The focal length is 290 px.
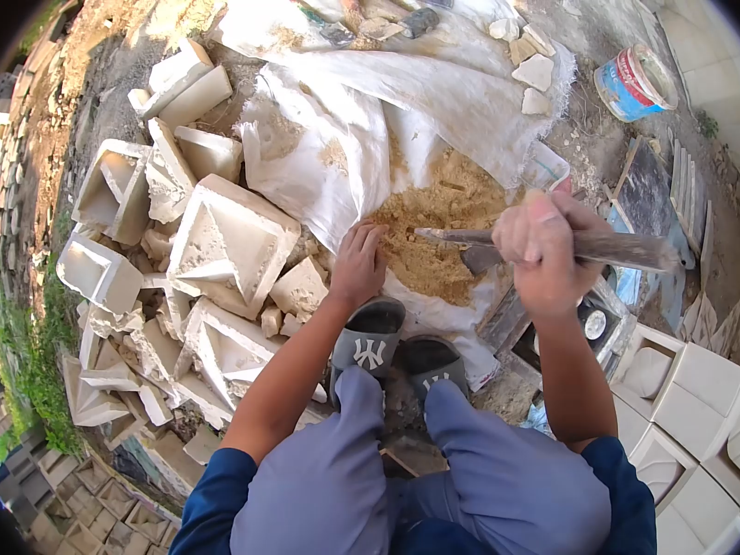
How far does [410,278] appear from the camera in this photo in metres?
0.525

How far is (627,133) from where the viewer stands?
0.463 meters

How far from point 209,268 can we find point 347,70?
0.448 meters

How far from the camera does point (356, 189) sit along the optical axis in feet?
1.595

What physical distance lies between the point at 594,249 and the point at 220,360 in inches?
22.11

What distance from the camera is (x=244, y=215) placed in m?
0.423

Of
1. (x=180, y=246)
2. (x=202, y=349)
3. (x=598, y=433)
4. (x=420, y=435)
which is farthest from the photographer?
(x=420, y=435)

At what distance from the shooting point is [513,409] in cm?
59.2

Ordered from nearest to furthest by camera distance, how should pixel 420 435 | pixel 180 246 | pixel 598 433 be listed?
pixel 598 433 < pixel 180 246 < pixel 420 435

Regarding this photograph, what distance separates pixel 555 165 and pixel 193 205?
707 mm

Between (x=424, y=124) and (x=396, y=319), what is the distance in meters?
0.370

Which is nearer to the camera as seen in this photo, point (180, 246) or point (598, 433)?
point (598, 433)

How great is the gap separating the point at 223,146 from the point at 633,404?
3.669ft

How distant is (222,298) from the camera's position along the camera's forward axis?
1.588 ft

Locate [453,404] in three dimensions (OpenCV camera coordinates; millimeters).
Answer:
(127, 196, 396)

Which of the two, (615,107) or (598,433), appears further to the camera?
(615,107)

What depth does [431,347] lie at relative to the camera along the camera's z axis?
0.535 meters

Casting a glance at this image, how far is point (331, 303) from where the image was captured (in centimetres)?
46.6

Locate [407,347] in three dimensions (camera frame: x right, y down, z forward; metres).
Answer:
(0.073, 0.136, 0.539)

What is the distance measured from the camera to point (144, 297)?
0.556m

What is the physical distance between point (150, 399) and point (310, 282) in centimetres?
47.9

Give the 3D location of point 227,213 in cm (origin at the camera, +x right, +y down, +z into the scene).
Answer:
(-23.0, -10.4, 41.2)
